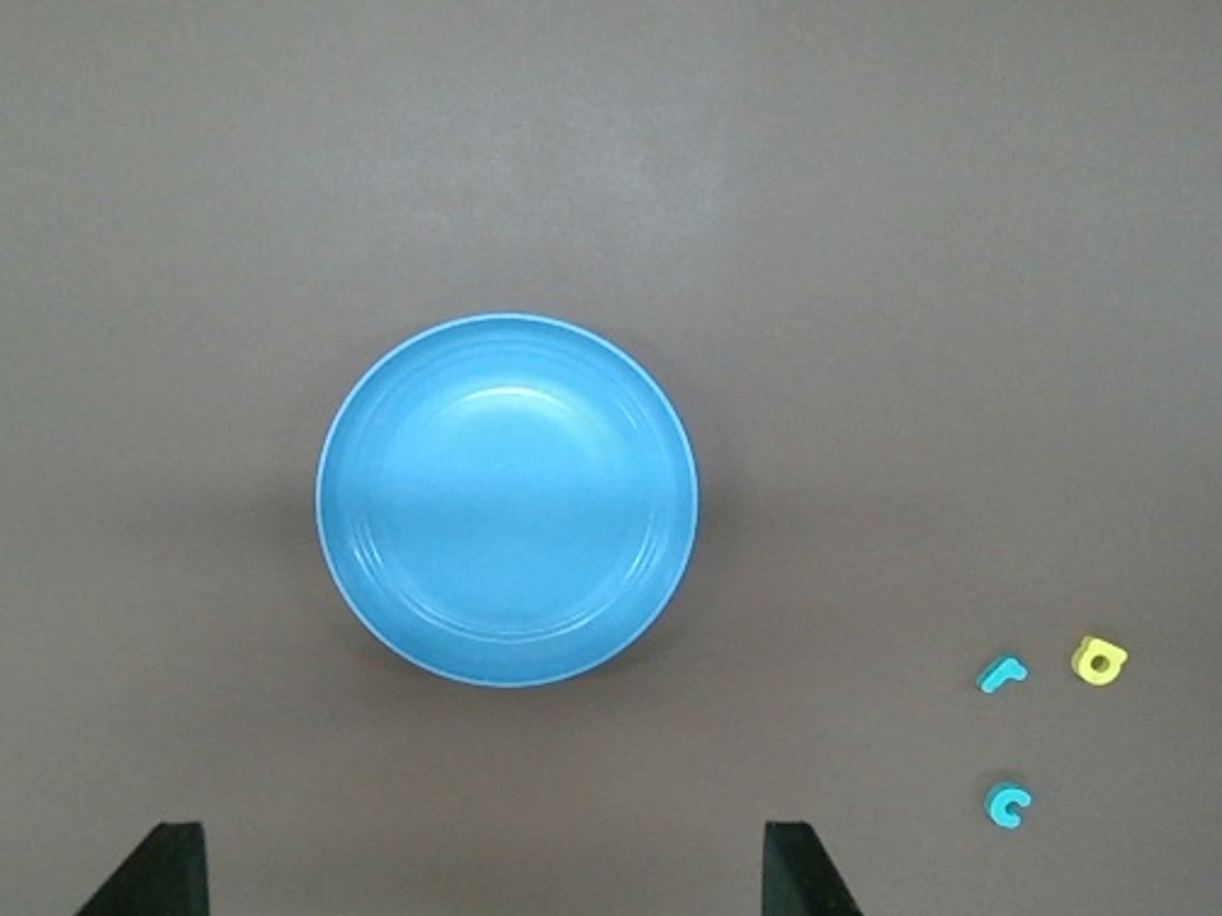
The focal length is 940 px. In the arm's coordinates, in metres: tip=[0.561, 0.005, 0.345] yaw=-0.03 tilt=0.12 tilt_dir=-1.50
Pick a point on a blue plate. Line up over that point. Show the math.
Blue plate: at (508, 470)
Where the gripper would land: (519, 470)
Error right in the picture: about -0.005 m
Error up in the picture: about 0.000 m
Picture right, in the arm's axes = (cos(yaw), sin(yaw)) = (cos(-0.03), sin(-0.03)) = (1.000, -0.030)
Picture up, in the arm's axes = (-sin(yaw), cos(yaw)) = (0.030, 1.000)
Move = error right * picture right + error up * picture up = -0.005 * (1.000, -0.030) + 0.000 * (0.030, 1.000) = (-0.005, 0.000) m
Target = tip + move = (0.561, 0.005) + (-0.005, 0.000) = (0.556, 0.005) m
Length of the move = sqrt((-0.005)^2 + 0.000^2) = 0.005 m
Lined up to begin with (within 0.02 m)? 0.005 < 0.02, so yes
